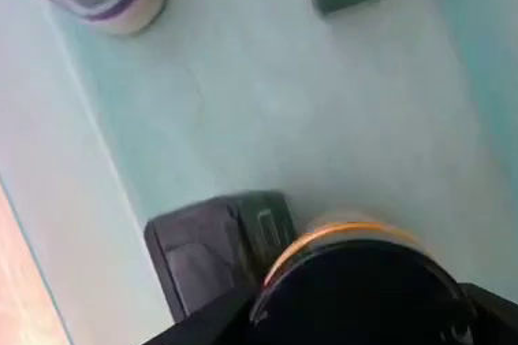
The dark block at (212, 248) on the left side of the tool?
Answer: yes
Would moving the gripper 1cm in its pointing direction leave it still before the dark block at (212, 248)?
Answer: yes
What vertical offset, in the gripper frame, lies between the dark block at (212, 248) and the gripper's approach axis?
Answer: You need 0.6cm up.
